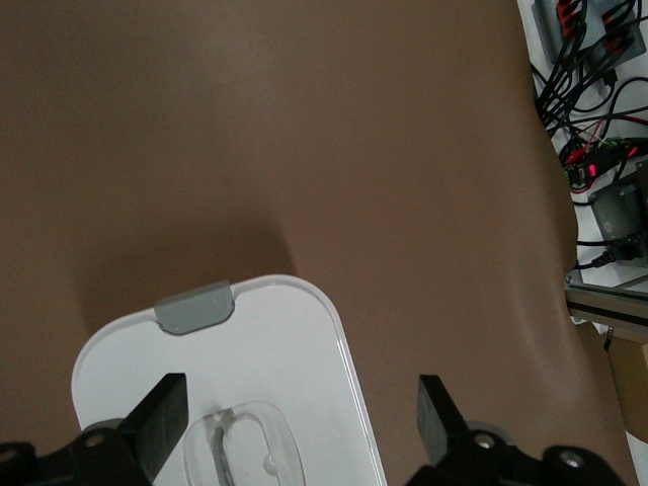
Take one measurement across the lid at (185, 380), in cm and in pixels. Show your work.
Actual span ~ 24.7 cm
Edges: (72, 380), (357, 380)
Apparent span = 357 - 72 = 285 px
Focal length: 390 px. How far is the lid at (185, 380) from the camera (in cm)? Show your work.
Depth = focal length * actual span / apparent span = 390 * 24.7 / 285 = 33.8 cm
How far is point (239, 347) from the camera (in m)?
0.34
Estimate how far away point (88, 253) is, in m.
0.46
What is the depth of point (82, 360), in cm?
32.6
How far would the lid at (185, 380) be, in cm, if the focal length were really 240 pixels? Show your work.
Depth = focal length * actual span / apparent span = 240 * 24.7 / 285 = 20.8 cm
